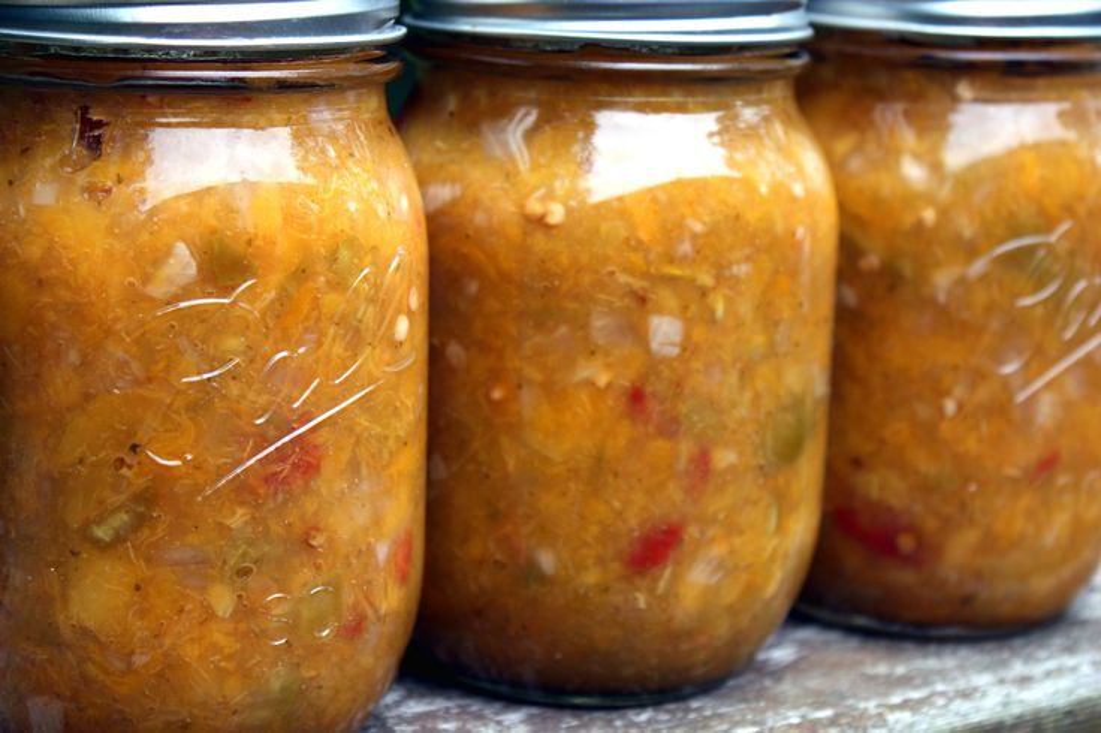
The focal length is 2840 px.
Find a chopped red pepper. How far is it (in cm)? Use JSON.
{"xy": [878, 531], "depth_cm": 55.3}
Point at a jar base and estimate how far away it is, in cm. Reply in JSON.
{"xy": [546, 696], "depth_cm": 51.7}
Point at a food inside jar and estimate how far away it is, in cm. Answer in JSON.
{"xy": [618, 374], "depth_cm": 49.3}
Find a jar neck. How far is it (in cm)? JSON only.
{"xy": [608, 59], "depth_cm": 48.7}
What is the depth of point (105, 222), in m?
0.442
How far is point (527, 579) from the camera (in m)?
0.505
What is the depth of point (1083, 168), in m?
0.536
